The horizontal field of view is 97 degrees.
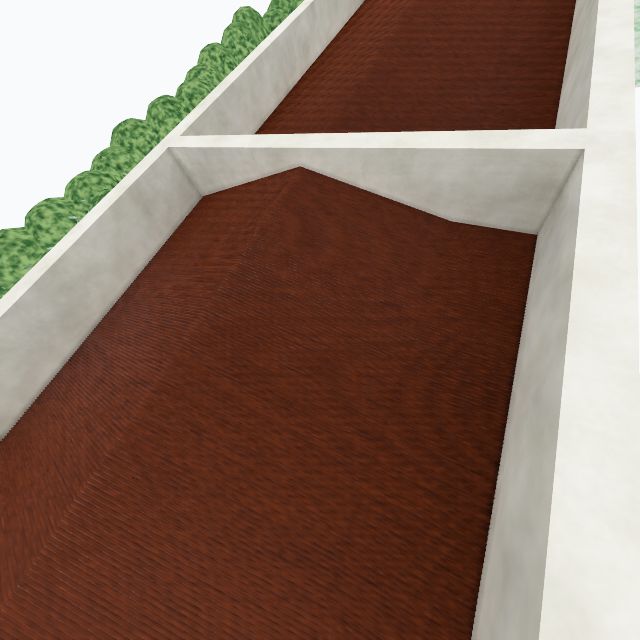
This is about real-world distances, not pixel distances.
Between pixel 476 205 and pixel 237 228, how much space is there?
76.71 inches

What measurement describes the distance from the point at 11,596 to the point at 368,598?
1.718 metres

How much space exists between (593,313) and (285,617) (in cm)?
198.1

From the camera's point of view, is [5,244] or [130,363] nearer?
[130,363]

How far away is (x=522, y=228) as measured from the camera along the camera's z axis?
2.180 m

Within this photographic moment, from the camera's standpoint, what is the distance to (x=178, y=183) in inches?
128.06

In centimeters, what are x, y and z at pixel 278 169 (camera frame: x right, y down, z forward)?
(-39.5, -143.2, 268.3)

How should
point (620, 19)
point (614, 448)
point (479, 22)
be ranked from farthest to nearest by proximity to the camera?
point (479, 22) → point (620, 19) → point (614, 448)

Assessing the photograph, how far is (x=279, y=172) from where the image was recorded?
2.710 metres

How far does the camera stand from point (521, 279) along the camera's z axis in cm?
203.6

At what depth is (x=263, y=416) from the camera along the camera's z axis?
1726 millimetres

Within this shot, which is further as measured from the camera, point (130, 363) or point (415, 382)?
point (130, 363)

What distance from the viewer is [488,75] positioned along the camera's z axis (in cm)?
326.0

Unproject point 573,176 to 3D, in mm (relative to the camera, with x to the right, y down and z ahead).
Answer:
(1512, -856, 1683)

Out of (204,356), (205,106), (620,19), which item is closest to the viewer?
(204,356)

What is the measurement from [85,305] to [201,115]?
8.138 ft

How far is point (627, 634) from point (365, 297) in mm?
1730

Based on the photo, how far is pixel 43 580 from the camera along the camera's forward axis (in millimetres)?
1385

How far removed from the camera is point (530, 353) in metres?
1.555

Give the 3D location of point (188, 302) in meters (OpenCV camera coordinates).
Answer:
(-1.005, -0.134, 2.156)

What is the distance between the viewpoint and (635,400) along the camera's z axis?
99.6cm

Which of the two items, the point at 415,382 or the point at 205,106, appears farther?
the point at 205,106

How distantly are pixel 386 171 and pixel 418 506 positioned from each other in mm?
2302
